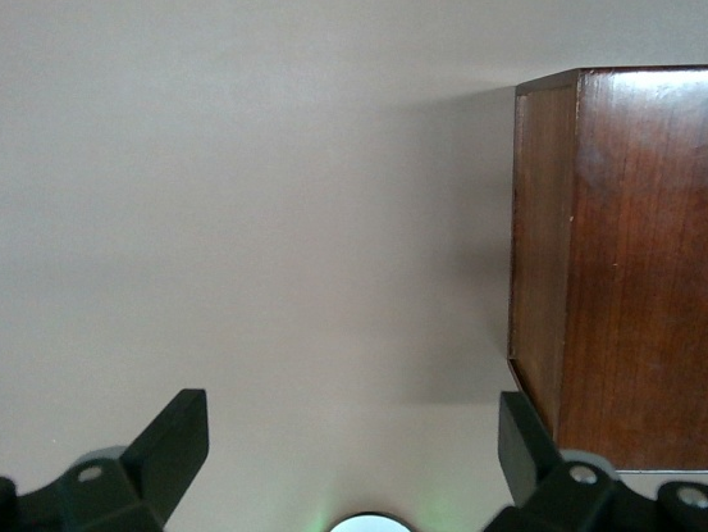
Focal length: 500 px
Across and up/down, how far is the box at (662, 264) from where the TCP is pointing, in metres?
0.232 metres to the right; 0.014 metres up.
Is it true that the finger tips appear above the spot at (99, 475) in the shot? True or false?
True.
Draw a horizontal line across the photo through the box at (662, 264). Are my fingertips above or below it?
Below.
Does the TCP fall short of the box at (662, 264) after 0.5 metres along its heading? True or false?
False.
